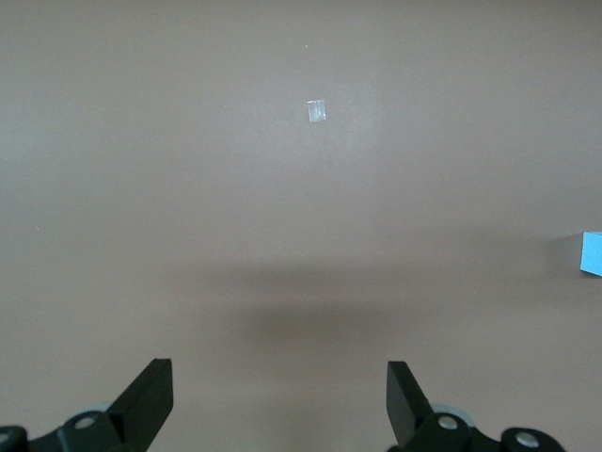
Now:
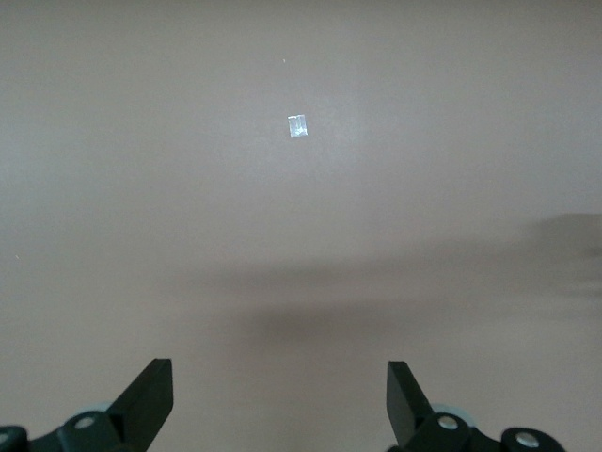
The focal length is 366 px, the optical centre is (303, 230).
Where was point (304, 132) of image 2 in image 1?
[323, 117]
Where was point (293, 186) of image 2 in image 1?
[310, 170]
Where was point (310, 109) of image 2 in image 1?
[330, 95]
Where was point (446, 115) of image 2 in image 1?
[461, 106]
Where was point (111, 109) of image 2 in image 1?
[134, 87]
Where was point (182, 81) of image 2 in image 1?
[206, 62]
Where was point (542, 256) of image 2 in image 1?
[548, 247]
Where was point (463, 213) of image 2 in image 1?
[473, 202]
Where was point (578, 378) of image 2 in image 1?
[577, 366]
